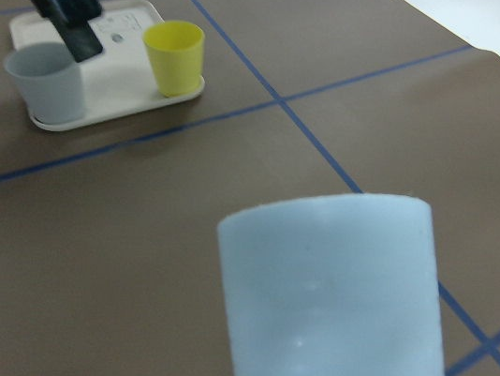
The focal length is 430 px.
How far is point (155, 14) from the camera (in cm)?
74.6
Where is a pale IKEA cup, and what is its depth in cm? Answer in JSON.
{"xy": [331, 288], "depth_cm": 11.4}
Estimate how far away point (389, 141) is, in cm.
57.9
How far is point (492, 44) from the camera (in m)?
1.021
